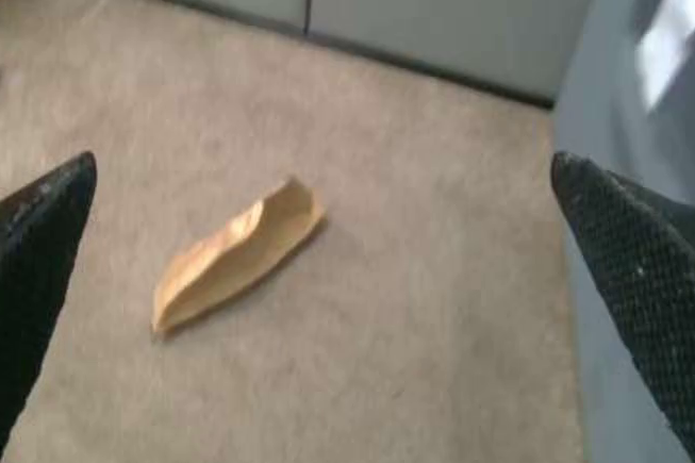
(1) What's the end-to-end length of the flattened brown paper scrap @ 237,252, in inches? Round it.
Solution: 9 inches
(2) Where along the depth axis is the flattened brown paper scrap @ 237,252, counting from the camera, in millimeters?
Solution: 536 millimeters
